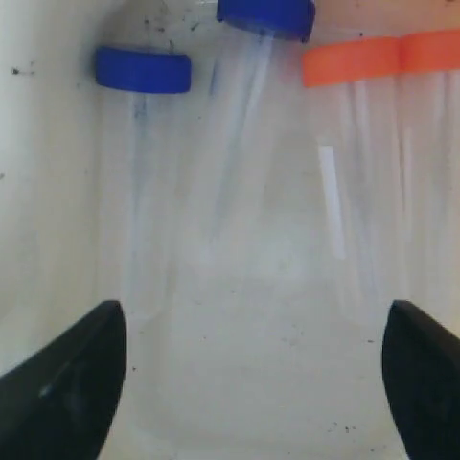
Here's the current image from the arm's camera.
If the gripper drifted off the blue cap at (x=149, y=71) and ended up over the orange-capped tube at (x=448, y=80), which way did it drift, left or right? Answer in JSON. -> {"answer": "right"}
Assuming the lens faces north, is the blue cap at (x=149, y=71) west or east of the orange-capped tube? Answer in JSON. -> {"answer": "west"}
